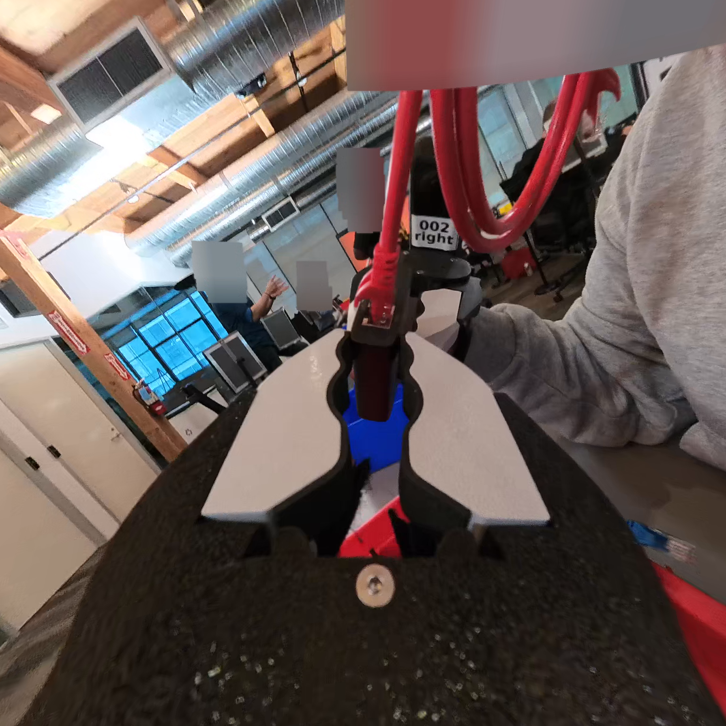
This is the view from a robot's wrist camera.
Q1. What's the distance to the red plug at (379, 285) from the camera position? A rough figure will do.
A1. About 12 cm.

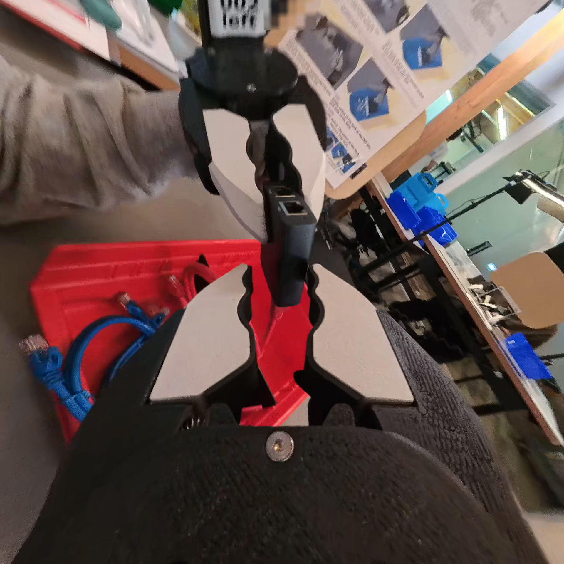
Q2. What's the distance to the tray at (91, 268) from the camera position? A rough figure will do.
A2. About 21 cm.

